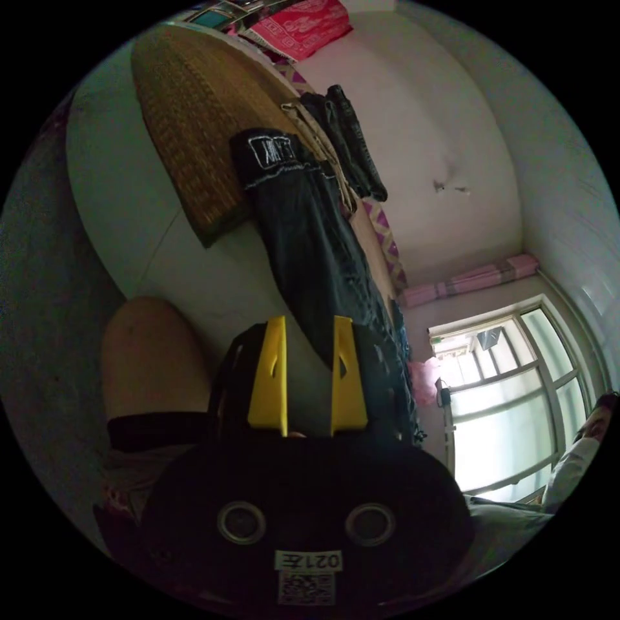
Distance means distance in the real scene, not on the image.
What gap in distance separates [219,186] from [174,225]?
0.479 ft

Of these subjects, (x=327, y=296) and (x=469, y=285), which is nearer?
(x=327, y=296)

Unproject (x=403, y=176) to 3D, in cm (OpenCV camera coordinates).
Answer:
(122.2, -187.6, 189.6)

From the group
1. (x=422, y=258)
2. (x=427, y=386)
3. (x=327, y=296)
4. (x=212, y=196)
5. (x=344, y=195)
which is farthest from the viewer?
(x=422, y=258)

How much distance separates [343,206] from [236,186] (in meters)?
0.599

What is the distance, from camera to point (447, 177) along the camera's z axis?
5.455 ft

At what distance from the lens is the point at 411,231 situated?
235.7 cm

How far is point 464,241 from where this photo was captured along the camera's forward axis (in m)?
2.123

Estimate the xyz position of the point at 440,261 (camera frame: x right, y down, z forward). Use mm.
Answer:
(2043, -852, 2471)

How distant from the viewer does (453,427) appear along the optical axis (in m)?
1.328

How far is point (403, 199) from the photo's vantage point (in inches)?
82.98

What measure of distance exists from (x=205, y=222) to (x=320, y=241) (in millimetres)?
155

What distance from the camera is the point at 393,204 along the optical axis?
2.193 m

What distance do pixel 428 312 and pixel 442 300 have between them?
323mm

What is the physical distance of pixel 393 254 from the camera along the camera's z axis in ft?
8.730

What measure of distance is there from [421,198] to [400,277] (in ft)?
4.371

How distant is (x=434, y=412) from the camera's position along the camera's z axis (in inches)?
60.12

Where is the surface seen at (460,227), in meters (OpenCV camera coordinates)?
(2.193, -1.293, 2.025)

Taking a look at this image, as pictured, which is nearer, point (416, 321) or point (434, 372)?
point (434, 372)

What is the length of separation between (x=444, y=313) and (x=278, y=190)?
289.7 centimetres

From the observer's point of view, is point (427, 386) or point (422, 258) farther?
point (422, 258)

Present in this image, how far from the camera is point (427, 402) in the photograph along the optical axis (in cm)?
140.2

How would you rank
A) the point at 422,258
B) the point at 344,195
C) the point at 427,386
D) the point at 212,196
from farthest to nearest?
1. the point at 422,258
2. the point at 427,386
3. the point at 344,195
4. the point at 212,196
